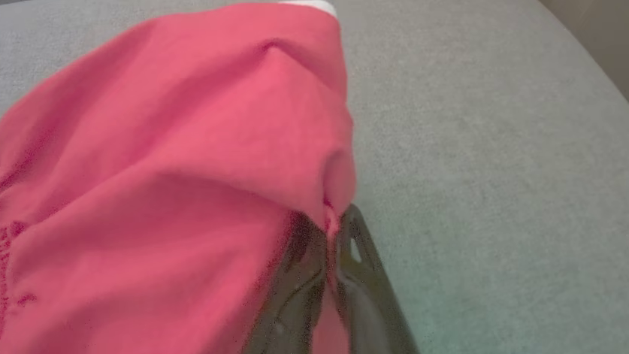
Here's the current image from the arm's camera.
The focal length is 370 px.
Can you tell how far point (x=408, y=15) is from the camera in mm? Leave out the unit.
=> 277
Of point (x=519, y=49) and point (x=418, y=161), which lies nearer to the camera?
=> point (x=418, y=161)
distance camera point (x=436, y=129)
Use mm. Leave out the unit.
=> 218
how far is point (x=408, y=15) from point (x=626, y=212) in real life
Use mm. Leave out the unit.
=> 192
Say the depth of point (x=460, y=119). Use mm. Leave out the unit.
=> 223
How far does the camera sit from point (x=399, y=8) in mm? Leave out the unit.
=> 281
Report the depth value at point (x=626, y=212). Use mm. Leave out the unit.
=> 197
